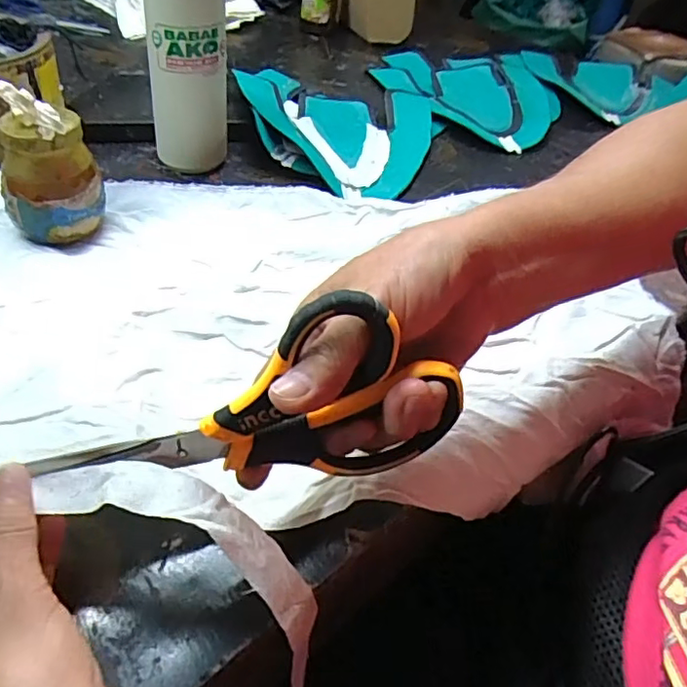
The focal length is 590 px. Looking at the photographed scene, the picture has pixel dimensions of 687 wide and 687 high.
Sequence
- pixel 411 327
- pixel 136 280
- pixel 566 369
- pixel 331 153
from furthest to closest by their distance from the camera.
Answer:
pixel 331 153
pixel 136 280
pixel 566 369
pixel 411 327

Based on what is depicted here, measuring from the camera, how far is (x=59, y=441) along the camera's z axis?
27.6 cm

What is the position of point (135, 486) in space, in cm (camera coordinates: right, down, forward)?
(-8.7, 5.9, 24.7)

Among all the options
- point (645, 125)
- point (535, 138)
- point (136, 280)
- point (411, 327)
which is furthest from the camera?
point (535, 138)

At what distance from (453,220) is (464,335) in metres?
0.05

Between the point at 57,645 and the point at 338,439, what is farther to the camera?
the point at 338,439

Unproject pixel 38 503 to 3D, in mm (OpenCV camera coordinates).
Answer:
(-131, 68, 251)

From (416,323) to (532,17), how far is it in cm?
179.0

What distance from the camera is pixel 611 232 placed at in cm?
29.1

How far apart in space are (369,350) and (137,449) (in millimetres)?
111

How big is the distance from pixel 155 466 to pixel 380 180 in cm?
38.2

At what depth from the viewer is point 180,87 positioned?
0.49 meters

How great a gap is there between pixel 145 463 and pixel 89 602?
0.07m

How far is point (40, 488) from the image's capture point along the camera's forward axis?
25.5 cm

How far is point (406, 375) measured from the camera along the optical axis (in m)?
0.25

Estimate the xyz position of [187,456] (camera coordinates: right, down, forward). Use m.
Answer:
(-0.069, 0.049, 0.260)

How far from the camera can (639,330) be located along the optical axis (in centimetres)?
41.1

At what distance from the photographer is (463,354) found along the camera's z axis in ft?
0.88

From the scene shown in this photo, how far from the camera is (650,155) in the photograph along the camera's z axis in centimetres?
30.6

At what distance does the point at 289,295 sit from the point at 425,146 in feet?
0.96

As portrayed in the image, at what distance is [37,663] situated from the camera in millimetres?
190

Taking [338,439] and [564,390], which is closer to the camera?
[338,439]

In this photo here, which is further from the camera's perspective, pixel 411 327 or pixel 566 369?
pixel 566 369
